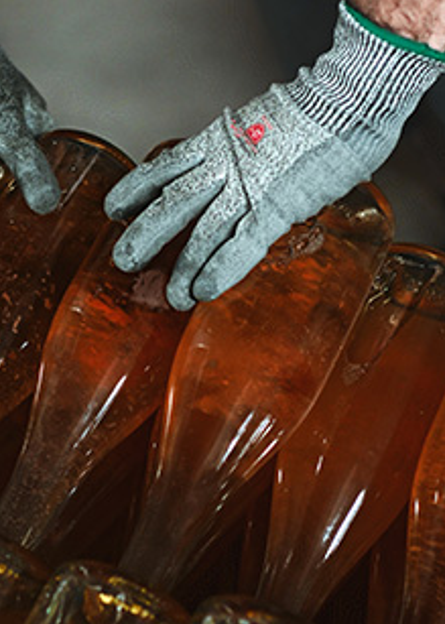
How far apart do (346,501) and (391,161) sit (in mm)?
1067

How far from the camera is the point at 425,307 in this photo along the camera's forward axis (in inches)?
22.7

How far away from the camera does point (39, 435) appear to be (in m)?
0.57

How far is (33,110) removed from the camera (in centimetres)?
84

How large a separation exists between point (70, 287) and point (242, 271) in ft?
0.27

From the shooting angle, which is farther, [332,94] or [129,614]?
[332,94]

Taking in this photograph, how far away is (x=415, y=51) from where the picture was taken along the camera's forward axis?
823mm

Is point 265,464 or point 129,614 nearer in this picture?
point 129,614

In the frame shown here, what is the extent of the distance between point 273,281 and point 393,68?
28cm

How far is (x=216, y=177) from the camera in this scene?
28.8 inches

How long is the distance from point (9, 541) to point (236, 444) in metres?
0.12

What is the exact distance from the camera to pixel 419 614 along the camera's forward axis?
0.51m

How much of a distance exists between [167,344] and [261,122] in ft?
0.81

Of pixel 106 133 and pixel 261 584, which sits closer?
pixel 261 584

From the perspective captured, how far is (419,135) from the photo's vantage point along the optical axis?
1.58 metres

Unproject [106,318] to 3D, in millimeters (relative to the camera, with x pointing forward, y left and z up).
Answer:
(585, 54, -3)

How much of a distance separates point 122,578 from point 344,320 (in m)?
0.17

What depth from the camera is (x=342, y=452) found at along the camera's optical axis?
1.81 ft

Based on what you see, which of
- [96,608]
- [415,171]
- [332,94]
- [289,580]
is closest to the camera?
[96,608]

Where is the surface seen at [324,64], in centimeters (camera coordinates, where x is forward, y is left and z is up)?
(82, -7, 16)

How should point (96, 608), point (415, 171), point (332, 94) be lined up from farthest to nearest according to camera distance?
1. point (415, 171)
2. point (332, 94)
3. point (96, 608)

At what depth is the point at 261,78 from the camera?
1754 mm

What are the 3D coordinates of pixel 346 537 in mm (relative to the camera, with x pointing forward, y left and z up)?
(543, -52, -95)
